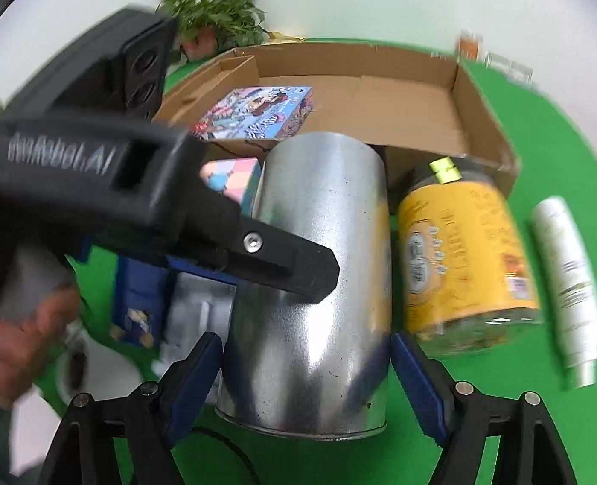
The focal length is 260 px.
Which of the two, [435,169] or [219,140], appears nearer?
[435,169]

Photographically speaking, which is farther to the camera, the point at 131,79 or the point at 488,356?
the point at 488,356

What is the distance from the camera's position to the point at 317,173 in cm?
14.2

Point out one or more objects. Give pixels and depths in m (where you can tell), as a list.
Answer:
- cardboard box [391,95]: 0.367 m
- yellow jar [464,261]: 0.120 m
- white bottle [566,283]
- colourful flat pack [259,112]: 0.300 m
- shiny metal can [320,357]: 0.100 m

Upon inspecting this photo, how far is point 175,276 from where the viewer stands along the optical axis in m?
0.207

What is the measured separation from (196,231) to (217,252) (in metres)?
0.012

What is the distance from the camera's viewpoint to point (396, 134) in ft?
0.979

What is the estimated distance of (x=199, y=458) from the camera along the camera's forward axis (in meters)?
0.136

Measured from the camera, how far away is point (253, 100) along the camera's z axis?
323 millimetres

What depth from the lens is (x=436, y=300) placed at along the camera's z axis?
0.123 meters

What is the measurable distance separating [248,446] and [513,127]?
600 millimetres

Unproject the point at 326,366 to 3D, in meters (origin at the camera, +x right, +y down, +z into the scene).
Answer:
(0.011, 0.051, 0.099)

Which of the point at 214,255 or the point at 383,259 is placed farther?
the point at 383,259

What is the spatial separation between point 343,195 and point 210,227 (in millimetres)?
88

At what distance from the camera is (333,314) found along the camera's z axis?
10.8cm

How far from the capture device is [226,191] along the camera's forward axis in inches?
7.76

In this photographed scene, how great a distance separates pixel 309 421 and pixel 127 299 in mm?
165

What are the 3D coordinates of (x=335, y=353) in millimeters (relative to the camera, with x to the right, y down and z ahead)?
(15, 46, 102)
